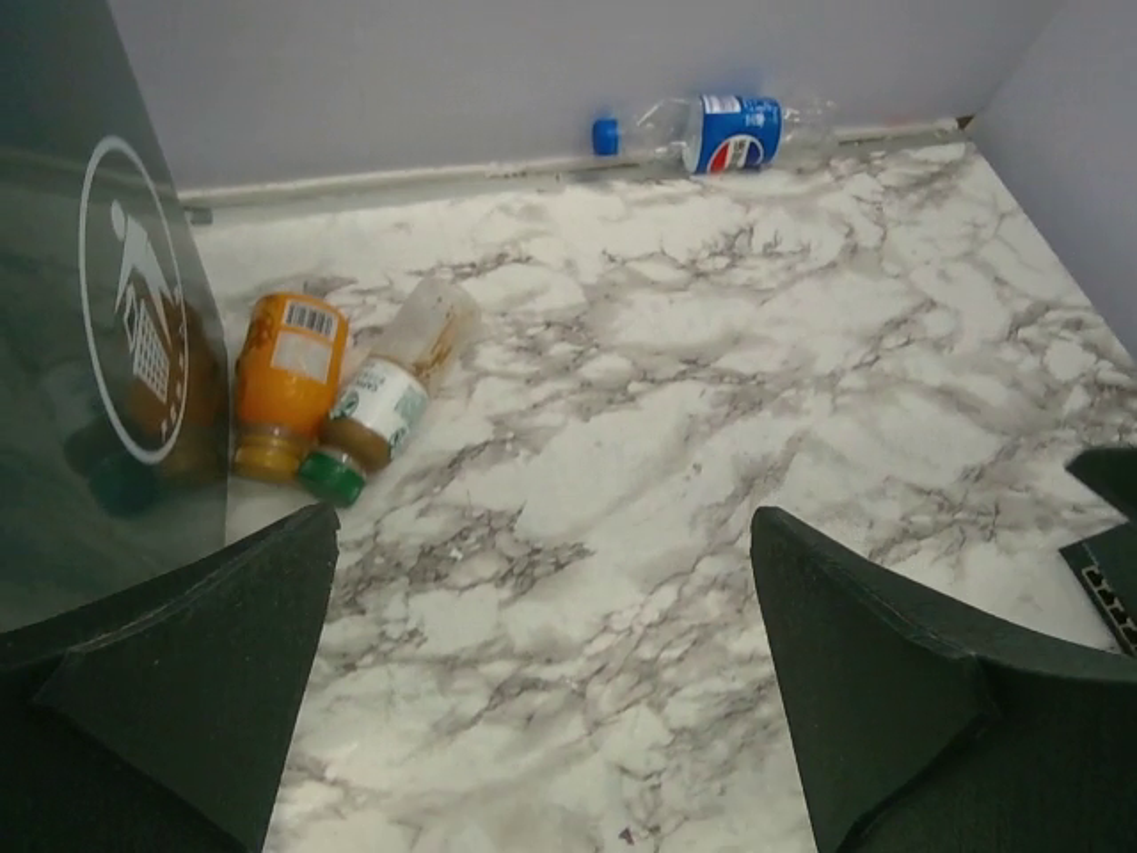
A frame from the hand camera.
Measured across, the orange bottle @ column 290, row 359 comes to 60mm.
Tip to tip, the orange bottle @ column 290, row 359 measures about 121mm.
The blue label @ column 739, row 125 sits 620mm from the camera.
